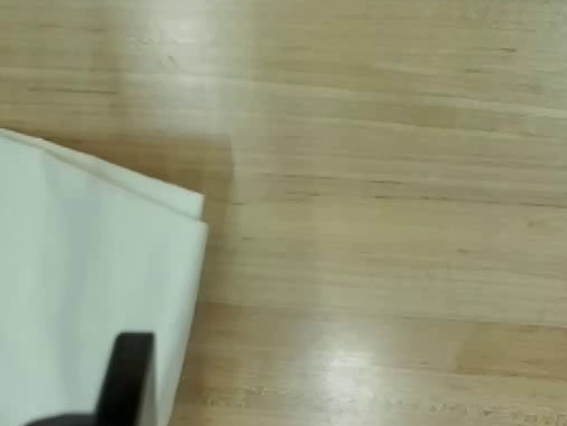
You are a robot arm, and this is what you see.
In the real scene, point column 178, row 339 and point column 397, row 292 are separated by 3.8 inches, point to point.
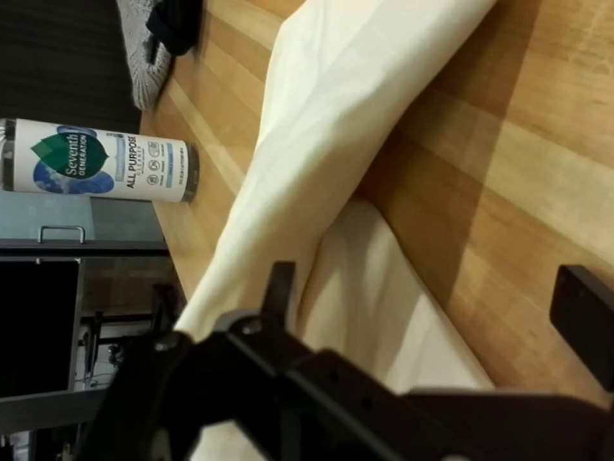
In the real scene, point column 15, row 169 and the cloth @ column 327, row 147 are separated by 14.8 inches, point to point.
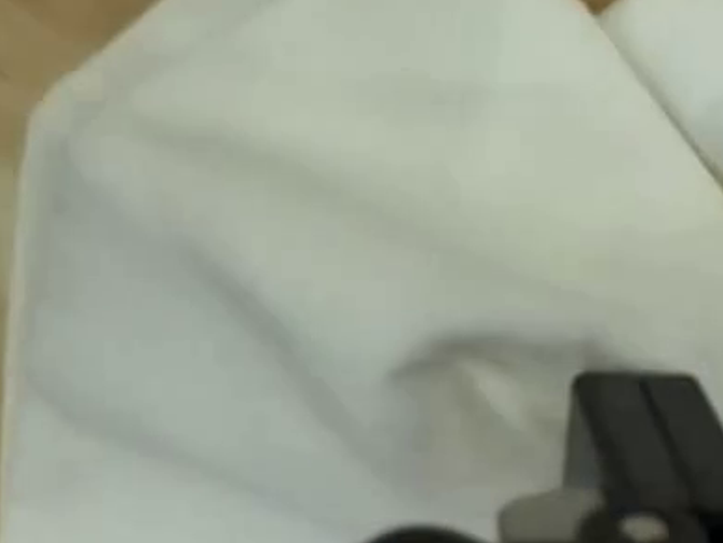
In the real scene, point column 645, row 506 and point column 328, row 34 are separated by 4.1 inches, point to point.
